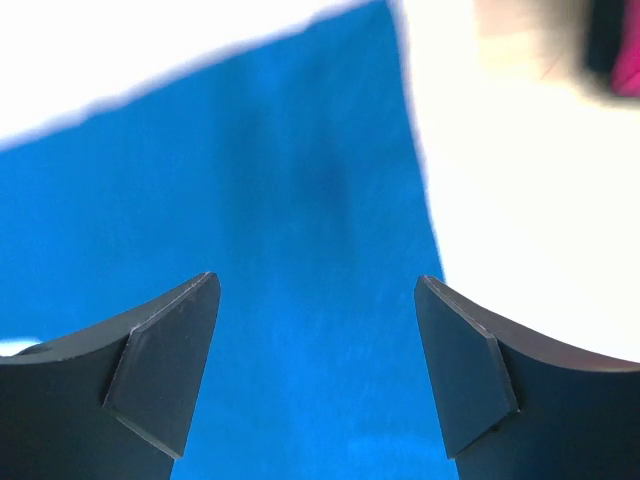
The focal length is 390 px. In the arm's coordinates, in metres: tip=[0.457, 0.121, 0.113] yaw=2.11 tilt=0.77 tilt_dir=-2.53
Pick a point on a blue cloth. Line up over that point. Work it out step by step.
Blue cloth: at (265, 170)
Going straight down, the gripper lands at: (327, 251)
Offset right in the image ≈ -0.038 m
Offset up in the image ≈ 0.050 m
Image right, in the arm's axes = (cos(yaw), sin(yaw)) = (cos(2.11), sin(2.11)) = (-0.513, 0.858)
Image up, in the arm's axes = (-sin(yaw), cos(yaw)) = (-0.858, -0.513)
Move = offset right * image right + offset up * image up = -0.038 * (-0.513, 0.858) + 0.050 * (-0.858, -0.513) = (-0.023, -0.058) m
New position = tip + move = (0.457, 0.121) + (-0.023, -0.058) = (0.434, 0.063) m
Length of the move = sqrt((-0.023)^2 + (-0.058)^2) = 0.062 m
Lined up to begin with (within 0.02 m)? 0.062 >= 0.02, so no
